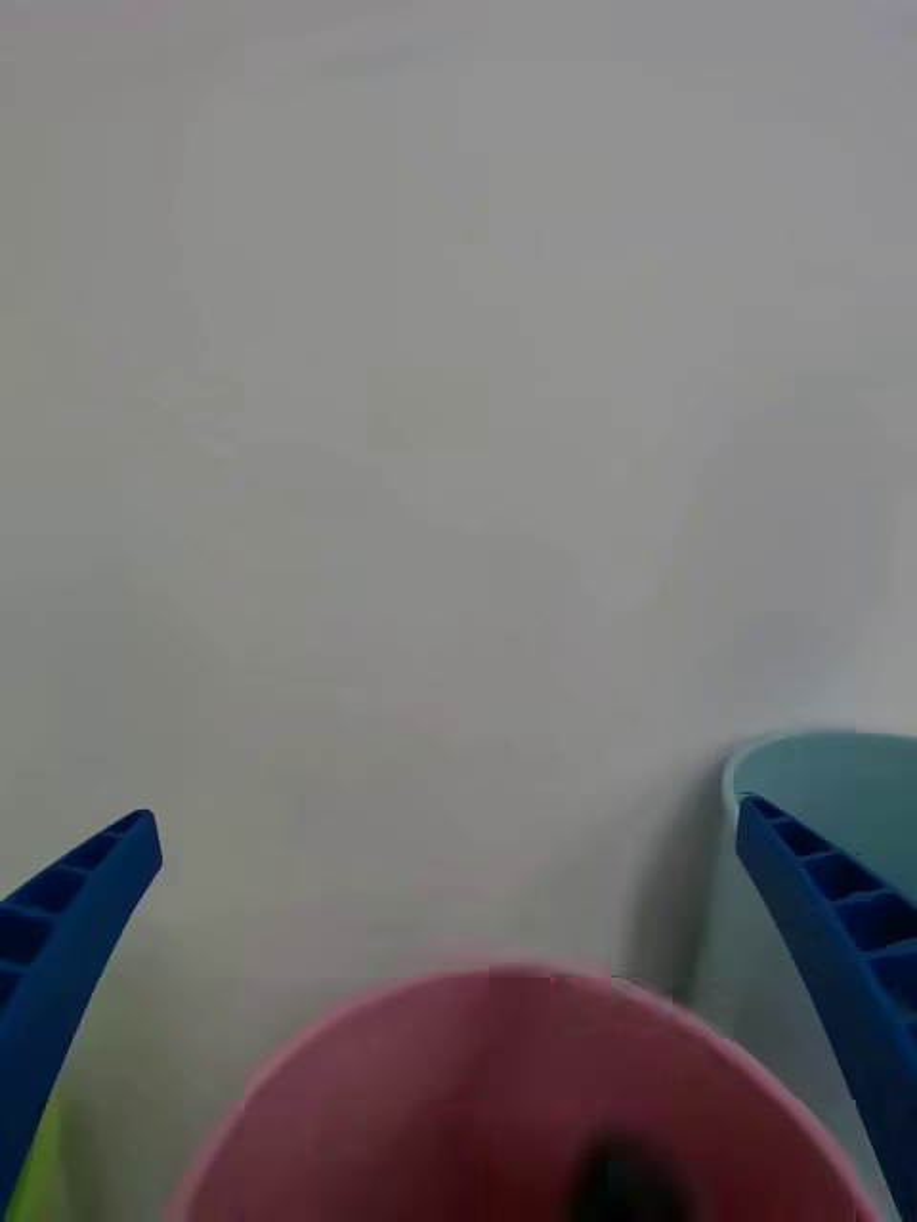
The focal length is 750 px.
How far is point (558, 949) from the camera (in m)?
0.368
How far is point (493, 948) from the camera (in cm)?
35.4
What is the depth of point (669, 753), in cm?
36.3
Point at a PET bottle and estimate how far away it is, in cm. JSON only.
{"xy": [616, 1182], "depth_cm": 23.8}
